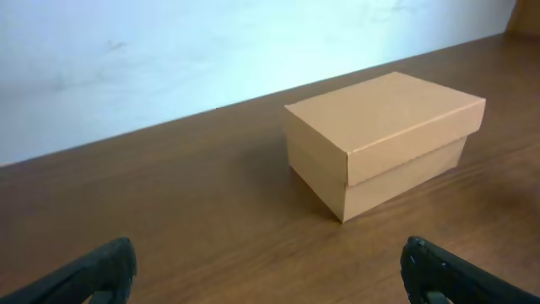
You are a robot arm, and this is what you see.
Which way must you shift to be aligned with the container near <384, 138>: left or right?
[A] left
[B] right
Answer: B
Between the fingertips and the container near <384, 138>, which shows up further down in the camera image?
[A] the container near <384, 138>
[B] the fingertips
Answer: B
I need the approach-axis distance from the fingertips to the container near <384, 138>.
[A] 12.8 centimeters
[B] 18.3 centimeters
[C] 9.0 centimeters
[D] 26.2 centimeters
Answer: B
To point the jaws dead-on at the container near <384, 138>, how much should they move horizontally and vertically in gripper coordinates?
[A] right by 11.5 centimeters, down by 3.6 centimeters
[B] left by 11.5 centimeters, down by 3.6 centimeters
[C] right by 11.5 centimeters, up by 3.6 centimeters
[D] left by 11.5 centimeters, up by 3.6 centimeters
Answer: A
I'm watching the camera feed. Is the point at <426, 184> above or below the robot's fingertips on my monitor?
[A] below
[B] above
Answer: B
